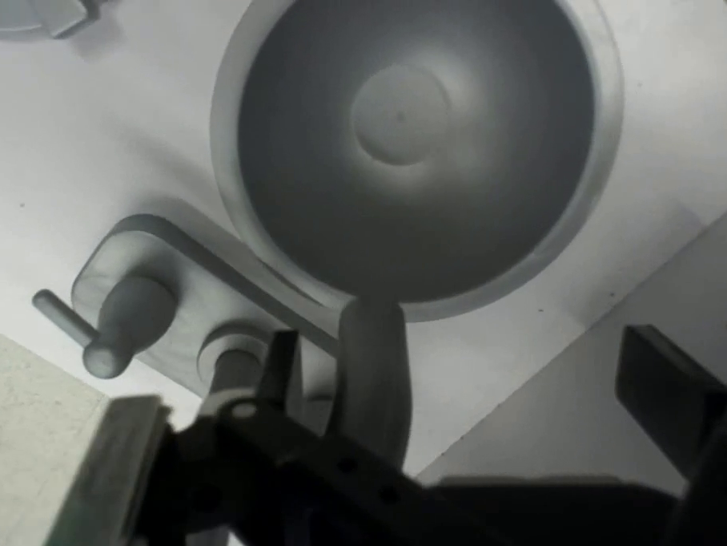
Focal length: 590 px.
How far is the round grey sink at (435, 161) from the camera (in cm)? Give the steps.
Real size ~ 16.9 cm
Edges: (211, 161), (612, 161)
Apparent size = 612 - 211 = 401 px
Depth = focal length * real size / apparent size = 590 * 16.9 / 401 = 24.9 cm
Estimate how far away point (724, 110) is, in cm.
25.4
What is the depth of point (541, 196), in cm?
25.9
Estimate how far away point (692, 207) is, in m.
0.27
